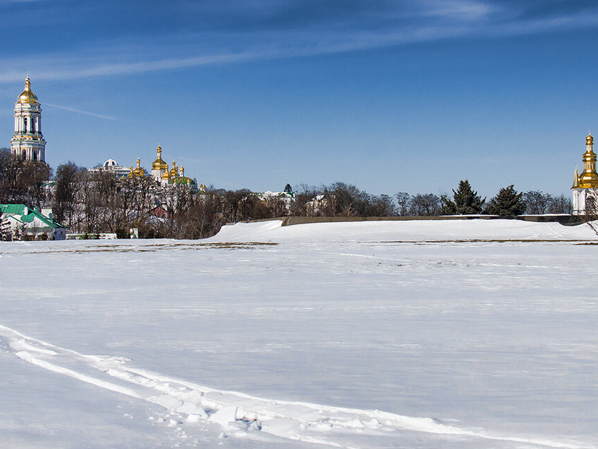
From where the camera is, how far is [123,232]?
61.8 m

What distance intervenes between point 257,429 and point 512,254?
868 inches

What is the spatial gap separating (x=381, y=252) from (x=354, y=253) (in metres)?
1.25

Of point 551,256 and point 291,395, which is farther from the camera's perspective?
point 551,256

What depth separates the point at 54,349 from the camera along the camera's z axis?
730cm

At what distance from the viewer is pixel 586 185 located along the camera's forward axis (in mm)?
71910

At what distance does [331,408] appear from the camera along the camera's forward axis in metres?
4.83

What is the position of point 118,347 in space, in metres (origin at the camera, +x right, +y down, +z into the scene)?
(-2.00, 1.37, 7.40)

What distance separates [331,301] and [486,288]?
3674 millimetres

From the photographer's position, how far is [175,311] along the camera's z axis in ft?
34.9

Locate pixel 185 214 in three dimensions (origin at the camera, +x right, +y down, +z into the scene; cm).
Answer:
(-1207, -105, 7082)

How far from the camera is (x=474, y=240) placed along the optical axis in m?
37.0

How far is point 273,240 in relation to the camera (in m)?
40.4

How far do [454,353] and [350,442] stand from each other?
2993mm

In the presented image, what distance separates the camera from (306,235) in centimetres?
4128

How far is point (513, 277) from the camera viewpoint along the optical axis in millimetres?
15765

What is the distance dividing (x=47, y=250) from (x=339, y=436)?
31181 millimetres

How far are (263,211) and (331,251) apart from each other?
52.1 m

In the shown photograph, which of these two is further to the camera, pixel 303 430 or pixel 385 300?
pixel 385 300

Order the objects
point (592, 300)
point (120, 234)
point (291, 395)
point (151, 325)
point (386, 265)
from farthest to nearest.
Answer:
point (120, 234)
point (386, 265)
point (592, 300)
point (151, 325)
point (291, 395)

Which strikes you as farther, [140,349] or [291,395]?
[140,349]

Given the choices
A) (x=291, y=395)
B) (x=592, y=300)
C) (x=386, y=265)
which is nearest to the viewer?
(x=291, y=395)

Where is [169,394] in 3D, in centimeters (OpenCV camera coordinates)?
(-104, 137, 533)
